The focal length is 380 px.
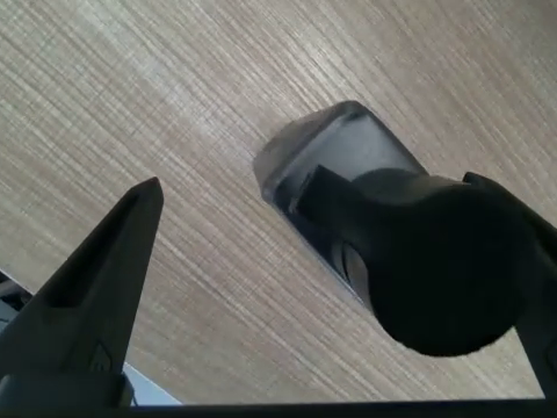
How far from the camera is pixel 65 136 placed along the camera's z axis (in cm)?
18.0

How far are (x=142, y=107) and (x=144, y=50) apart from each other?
0.026 m

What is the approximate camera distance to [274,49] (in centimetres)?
18.4

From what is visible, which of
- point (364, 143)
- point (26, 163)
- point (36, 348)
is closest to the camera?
point (36, 348)

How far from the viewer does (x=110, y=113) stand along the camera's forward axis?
0.181 meters

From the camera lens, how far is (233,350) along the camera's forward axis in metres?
0.210

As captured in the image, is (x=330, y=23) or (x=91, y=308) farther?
(x=330, y=23)

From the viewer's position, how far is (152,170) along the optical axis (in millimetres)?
187

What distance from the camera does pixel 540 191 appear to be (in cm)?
21.1

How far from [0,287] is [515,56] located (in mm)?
830

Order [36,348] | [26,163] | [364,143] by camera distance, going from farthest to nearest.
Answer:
[26,163], [364,143], [36,348]

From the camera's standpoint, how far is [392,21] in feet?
0.616

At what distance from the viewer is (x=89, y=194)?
186 mm

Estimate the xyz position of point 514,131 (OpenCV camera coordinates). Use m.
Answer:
(0.128, -0.042, 0.204)

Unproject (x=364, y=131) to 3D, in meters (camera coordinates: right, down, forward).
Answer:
(0.021, -0.019, 0.091)

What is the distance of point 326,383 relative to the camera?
220mm

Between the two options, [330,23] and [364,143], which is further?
[330,23]

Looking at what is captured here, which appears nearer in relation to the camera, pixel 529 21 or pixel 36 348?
pixel 36 348

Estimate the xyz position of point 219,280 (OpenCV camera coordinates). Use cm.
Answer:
(-3.1, 3.8, 20.1)

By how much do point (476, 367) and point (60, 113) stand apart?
27.0 centimetres

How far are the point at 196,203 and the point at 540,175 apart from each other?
0.621ft
